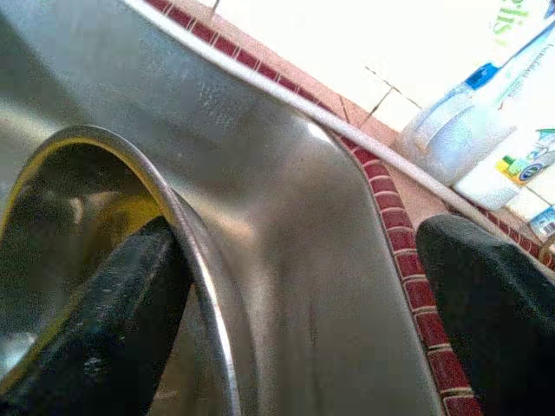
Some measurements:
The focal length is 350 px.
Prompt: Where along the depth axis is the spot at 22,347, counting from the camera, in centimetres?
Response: 13.4

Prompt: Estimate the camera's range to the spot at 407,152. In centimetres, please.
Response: 31.3

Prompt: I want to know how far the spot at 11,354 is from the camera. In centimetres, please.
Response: 13.0

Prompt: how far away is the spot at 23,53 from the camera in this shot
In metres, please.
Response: 0.253

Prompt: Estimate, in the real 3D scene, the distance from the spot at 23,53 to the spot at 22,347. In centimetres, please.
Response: 22.2

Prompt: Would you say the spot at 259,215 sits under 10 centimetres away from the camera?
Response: No

